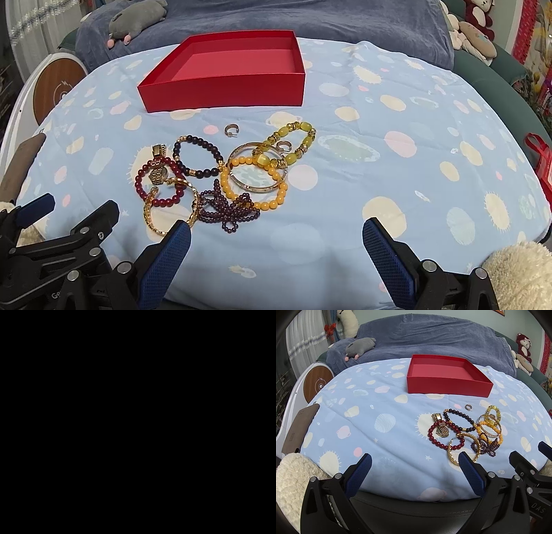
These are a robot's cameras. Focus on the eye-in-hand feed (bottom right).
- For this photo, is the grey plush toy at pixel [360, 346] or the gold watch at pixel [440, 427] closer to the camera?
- the gold watch
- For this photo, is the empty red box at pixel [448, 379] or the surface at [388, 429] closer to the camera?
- the surface at [388, 429]
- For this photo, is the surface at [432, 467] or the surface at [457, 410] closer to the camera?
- the surface at [432, 467]
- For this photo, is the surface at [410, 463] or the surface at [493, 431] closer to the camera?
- the surface at [410, 463]
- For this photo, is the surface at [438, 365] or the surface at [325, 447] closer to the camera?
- the surface at [325, 447]
